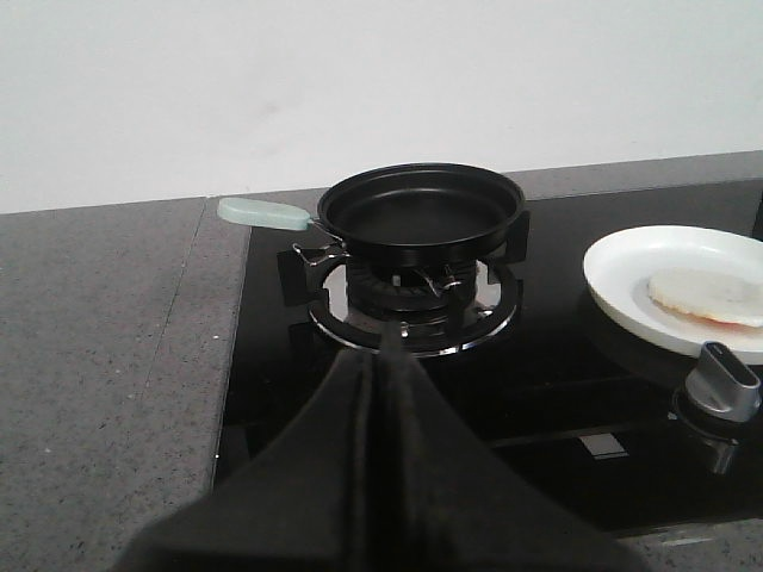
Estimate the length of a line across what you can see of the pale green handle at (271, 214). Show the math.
Physical size ≈ 6.4 cm
Edges: (218, 208), (309, 220)
Size in the image = √((309 - 218)² + (220 - 208)²) = 92 px
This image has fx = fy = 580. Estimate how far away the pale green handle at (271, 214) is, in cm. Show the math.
Depth = focal length · physical size / size in the image = 580 · 6.4 / 92 = 40.3 cm
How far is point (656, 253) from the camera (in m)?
0.534
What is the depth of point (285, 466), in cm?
7.4
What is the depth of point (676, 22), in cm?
69.8
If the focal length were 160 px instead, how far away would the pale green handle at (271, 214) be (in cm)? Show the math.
Depth = focal length · physical size / size in the image = 160 · 6.4 / 92 = 11.1 cm
